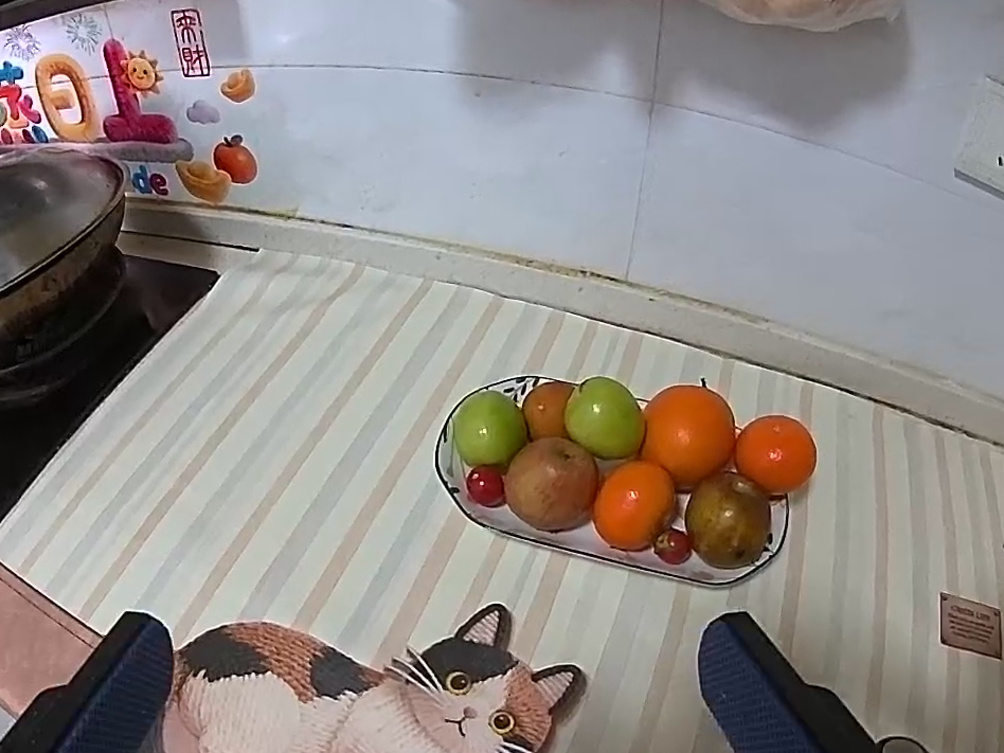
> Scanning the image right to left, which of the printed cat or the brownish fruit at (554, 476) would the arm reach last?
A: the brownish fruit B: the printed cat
B: the printed cat
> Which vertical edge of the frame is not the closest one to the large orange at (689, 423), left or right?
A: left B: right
A: left
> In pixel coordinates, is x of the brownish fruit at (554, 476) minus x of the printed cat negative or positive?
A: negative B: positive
B: positive
